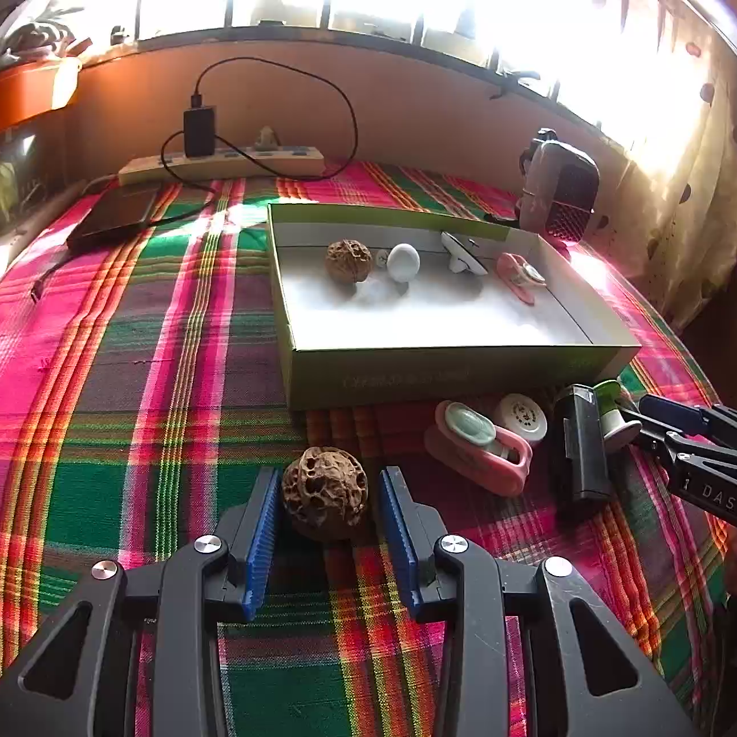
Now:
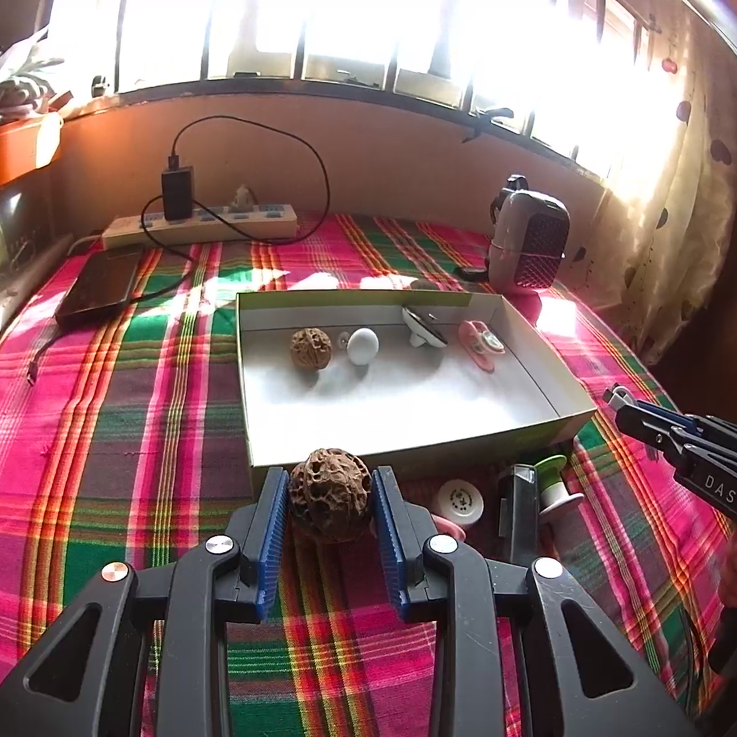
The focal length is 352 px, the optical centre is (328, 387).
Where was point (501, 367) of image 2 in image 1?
[540, 302]
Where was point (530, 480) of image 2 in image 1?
[590, 400]
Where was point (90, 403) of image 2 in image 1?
[99, 316]
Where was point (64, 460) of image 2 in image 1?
[64, 373]
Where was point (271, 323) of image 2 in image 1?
[304, 240]
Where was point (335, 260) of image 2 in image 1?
[364, 196]
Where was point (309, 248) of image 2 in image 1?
[336, 185]
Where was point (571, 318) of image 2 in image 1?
[601, 274]
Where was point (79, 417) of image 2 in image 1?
[85, 330]
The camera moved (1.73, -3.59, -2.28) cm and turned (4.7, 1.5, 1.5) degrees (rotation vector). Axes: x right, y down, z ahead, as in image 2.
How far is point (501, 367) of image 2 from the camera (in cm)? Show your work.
Match in image 1: (540, 302)
Lens distortion: too large to triangulate
Depth by eye ~ 27.5 cm
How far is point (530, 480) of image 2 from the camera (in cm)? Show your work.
Match in image 1: (590, 400)
Lens distortion: too large to triangulate
Depth by eye ~ 16.7 cm
